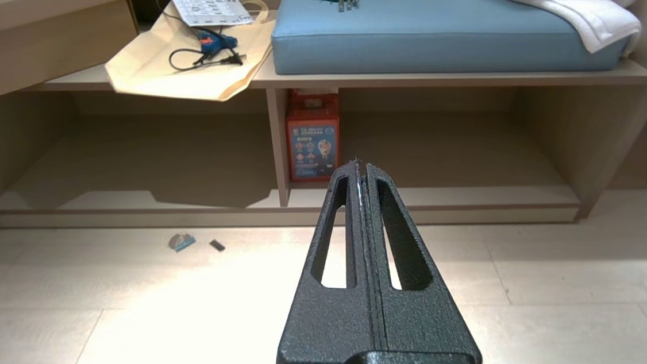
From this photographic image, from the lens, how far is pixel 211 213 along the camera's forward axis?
0.98 meters

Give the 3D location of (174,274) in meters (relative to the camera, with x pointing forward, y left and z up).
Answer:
(0.904, 0.362, -0.225)

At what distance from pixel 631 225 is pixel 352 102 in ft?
2.99

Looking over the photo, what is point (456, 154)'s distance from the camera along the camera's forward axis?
1.15 m

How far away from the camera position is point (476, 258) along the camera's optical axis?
3.060 feet

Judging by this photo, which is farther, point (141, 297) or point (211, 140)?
point (211, 140)

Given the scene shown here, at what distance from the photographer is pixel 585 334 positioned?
2.529 ft

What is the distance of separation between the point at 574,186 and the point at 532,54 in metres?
0.45

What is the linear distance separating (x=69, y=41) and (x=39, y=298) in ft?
1.91

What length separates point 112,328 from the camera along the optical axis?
79.5 cm

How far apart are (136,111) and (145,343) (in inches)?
34.50

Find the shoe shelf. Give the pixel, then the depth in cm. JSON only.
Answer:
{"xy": [277, 148], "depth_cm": 86.8}

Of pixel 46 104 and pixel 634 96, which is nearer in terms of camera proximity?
pixel 634 96

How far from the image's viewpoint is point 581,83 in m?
0.76

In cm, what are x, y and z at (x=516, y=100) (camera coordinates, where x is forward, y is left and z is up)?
(130.1, -67.6, 28.5)

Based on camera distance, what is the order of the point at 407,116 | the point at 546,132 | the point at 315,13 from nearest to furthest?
1. the point at 315,13
2. the point at 546,132
3. the point at 407,116

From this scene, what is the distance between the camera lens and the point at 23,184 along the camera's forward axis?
3.462 ft

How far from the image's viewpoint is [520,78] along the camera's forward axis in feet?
2.49
